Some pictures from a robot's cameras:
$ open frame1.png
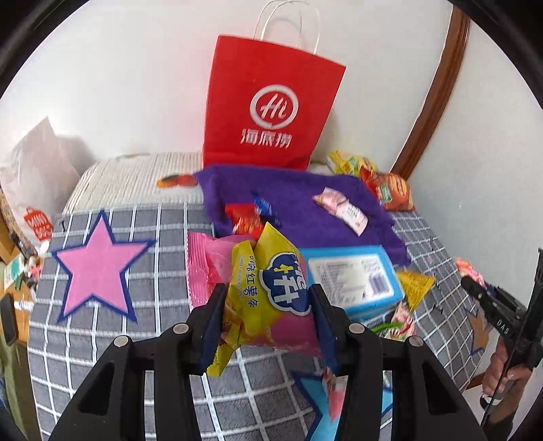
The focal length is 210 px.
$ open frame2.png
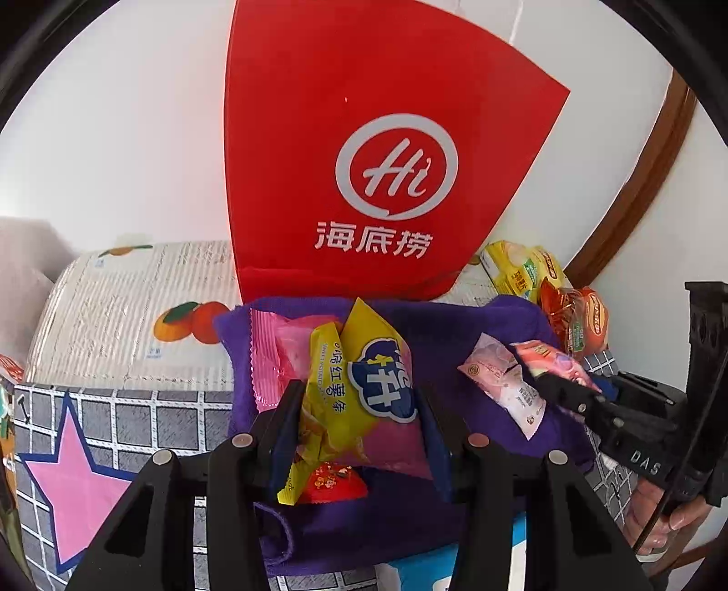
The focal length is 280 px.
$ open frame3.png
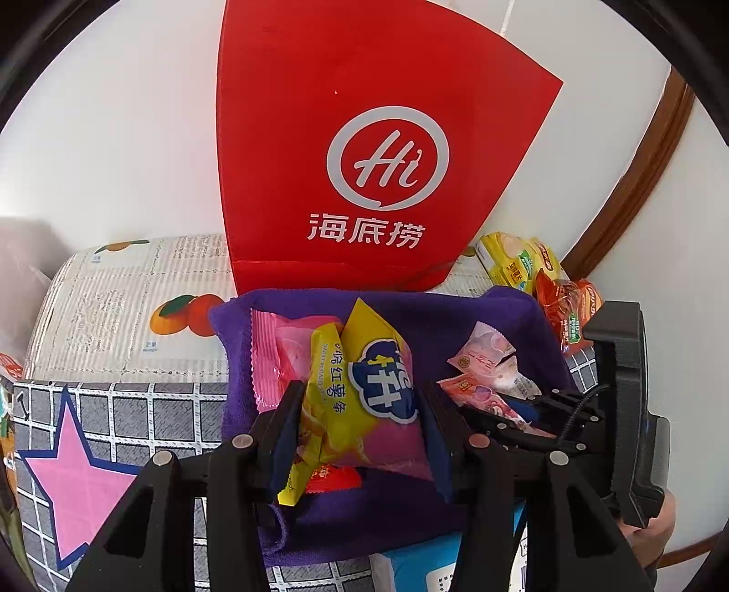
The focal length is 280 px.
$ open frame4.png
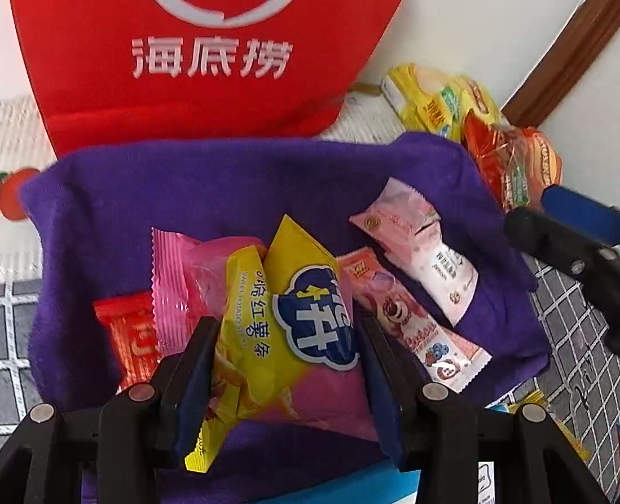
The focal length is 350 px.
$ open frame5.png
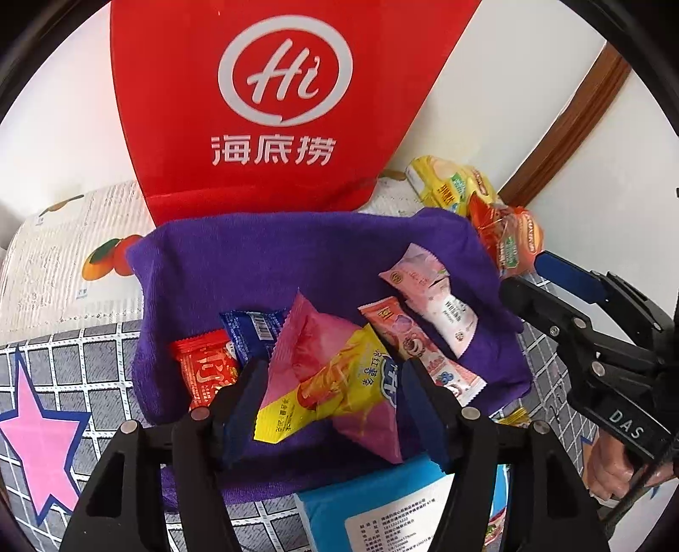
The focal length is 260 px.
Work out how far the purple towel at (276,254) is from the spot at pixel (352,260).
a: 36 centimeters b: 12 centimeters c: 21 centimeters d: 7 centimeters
d
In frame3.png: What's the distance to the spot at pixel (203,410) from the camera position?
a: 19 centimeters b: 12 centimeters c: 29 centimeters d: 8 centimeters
a
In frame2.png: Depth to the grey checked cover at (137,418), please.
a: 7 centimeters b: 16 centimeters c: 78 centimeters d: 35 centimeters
b
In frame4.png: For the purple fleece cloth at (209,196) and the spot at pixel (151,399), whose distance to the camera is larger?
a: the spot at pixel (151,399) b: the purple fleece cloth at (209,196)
b
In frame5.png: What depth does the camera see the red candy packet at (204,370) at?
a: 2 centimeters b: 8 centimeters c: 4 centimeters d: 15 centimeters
d
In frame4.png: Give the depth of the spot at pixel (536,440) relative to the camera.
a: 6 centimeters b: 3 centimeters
a
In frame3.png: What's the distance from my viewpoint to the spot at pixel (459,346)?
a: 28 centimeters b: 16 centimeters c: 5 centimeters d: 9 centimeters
a
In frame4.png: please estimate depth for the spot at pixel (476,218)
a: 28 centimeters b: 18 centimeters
a
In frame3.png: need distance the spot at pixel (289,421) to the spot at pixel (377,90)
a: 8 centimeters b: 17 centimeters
b
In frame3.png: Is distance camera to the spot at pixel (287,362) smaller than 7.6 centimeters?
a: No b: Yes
a
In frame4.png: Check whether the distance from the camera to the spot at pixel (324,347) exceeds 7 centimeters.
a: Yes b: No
a
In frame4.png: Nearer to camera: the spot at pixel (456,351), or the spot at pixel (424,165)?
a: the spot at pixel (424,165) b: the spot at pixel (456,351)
b
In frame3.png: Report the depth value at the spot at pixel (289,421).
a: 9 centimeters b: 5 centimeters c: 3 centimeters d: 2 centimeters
a
